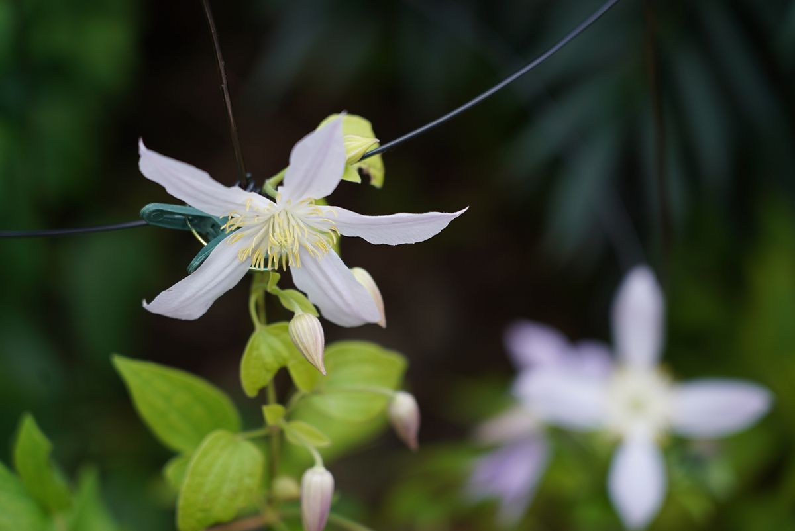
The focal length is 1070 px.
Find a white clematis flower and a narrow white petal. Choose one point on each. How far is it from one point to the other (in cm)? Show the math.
White clematis flower: at (285, 230), depth ≈ 23.8 cm
Narrow white petal: at (392, 226), depth ≈ 23.0 cm
Gap in the image plane ≈ 2.4 cm
Depth gap = 23.8 − 23.0 = 0.8 cm
Distance = √(gap in the image plane² + depth gap²) = √(2.4² + 0.8²) = 2.5 cm
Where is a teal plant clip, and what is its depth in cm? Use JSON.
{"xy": [187, 222], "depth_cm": 24.0}
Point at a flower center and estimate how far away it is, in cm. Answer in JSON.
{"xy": [281, 233], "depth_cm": 24.1}
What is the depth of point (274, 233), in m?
0.240
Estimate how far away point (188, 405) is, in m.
0.291
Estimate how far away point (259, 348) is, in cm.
24.6
